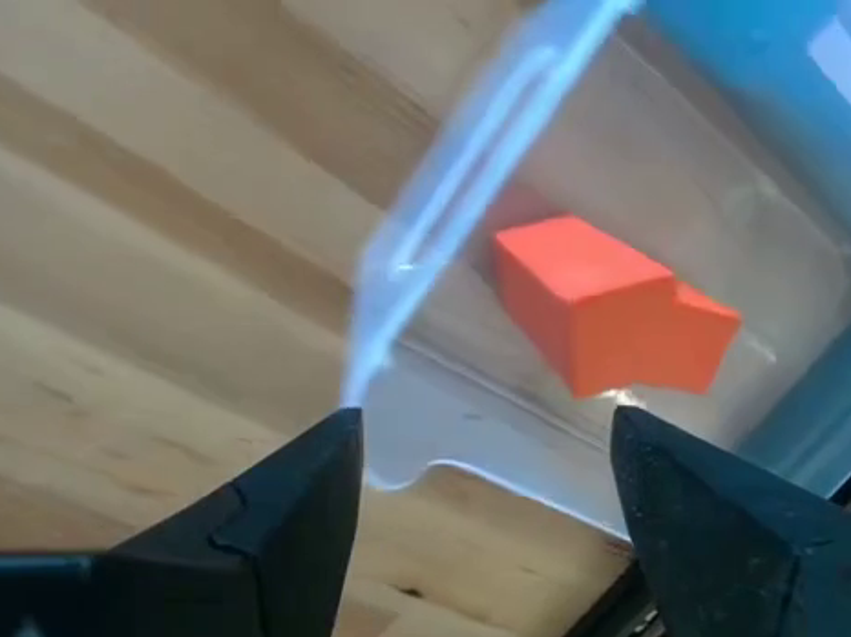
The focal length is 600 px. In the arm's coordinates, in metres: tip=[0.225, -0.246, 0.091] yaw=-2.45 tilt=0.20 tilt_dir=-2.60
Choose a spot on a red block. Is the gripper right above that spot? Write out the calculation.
Red block: pixel (610, 302)
Spot straight below the gripper: (411, 270)
Offset right in the image ≈ 0.040 m
Offset up in the image ≈ 0.008 m, ignoring height (the point only appears below the landing spot because of the viewpoint)
Image right, in the arm's axes = (cos(yaw), sin(yaw)) = (cos(-2.45), sin(-2.45)) = (-0.770, -0.638)
Image up, in the arm's axes = (-sin(yaw), cos(yaw)) = (0.638, -0.770)
Move = offset right × image right + offset up × image up = 0.040 × (-0.770, -0.638) + 0.008 × (0.638, -0.770) = (-0.026, -0.032) m
Target = tip + move = (0.225, -0.246) + (-0.026, -0.032) = (0.199, -0.278) m
Length of the move = √((-0.026)² + (-0.032)²) = 0.041 m
Lined up (within 0.02 m)? 0.041 ≥ 0.02, so no
